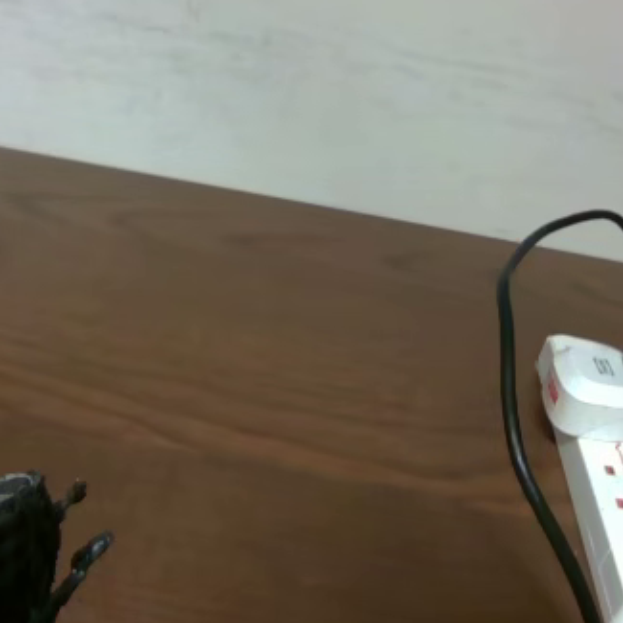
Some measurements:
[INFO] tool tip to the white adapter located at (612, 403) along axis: 220 millimetres
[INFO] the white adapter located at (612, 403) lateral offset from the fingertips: right by 141 millimetres
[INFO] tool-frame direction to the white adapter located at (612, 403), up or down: down
